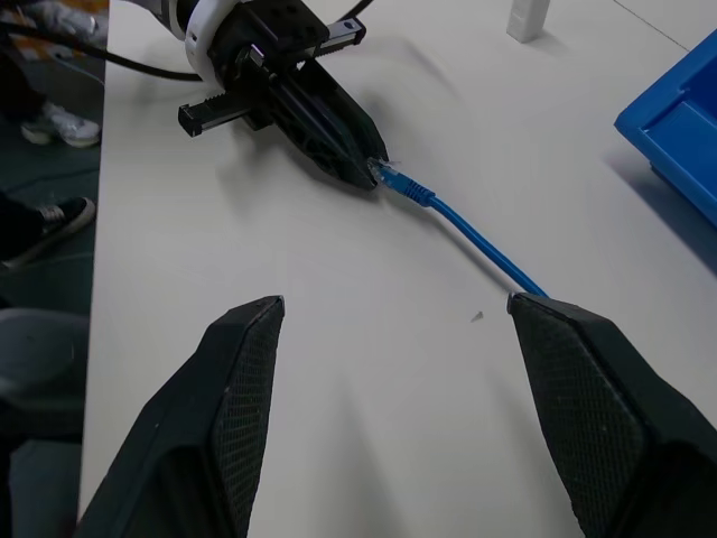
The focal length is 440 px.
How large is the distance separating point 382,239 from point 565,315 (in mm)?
147

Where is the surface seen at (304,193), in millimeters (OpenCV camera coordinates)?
(-28, -42, 242)

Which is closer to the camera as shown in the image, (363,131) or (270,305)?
(270,305)

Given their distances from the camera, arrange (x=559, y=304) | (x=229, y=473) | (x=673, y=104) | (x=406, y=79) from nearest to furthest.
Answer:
(x=229, y=473), (x=559, y=304), (x=673, y=104), (x=406, y=79)

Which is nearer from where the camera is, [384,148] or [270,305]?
[270,305]

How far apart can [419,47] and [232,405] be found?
0.314 meters

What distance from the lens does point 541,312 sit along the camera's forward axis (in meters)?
0.088

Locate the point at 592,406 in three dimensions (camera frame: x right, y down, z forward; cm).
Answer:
(3.7, 2.1, 6.9)

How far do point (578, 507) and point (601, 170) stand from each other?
0.216 metres

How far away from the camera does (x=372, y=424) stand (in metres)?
0.173

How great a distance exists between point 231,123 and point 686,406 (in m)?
0.272

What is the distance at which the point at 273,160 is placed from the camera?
0.256m

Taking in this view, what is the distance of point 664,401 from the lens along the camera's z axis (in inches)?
2.41

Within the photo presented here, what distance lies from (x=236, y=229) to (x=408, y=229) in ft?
0.296

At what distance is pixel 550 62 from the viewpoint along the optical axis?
30.3 centimetres

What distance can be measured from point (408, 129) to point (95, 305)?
0.194 m

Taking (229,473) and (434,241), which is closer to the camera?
(229,473)

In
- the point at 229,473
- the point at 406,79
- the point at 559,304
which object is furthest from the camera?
the point at 406,79

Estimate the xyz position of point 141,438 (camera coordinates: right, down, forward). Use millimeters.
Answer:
(-29, 23, 59)

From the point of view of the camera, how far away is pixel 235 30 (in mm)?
211

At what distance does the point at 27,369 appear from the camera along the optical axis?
32.8 cm

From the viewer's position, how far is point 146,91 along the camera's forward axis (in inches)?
11.96

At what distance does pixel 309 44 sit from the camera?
21.9cm
